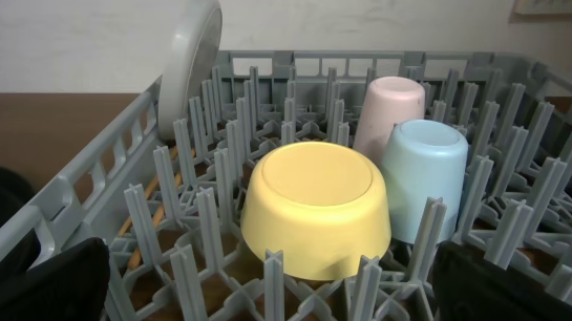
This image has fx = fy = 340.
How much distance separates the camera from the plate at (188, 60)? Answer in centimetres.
34.1
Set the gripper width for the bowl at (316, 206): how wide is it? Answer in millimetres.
102
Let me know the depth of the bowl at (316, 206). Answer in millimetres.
218
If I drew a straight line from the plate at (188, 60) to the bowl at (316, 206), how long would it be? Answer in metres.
0.204
